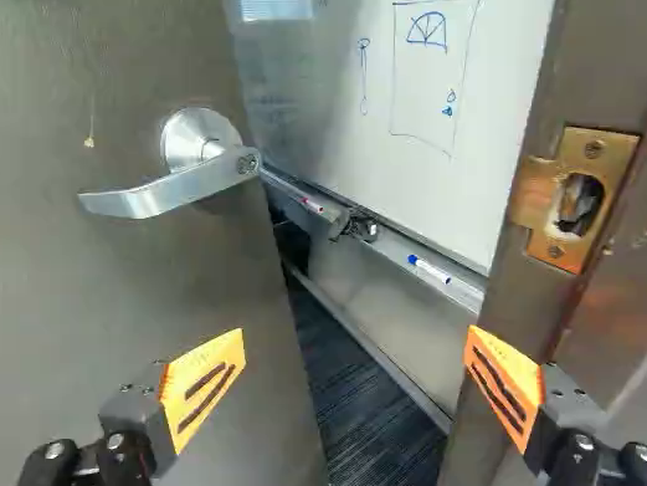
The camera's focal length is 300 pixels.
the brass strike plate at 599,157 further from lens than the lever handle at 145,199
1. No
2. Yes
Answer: 1
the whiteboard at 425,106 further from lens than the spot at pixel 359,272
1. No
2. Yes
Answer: 1
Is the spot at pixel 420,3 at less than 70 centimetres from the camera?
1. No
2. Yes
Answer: 2
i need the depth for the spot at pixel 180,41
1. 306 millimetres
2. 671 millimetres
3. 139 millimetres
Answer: 1
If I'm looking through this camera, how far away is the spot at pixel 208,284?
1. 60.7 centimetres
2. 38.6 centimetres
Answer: 2
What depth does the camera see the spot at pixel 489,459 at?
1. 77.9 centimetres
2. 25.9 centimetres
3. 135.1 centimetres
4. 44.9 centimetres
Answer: 2
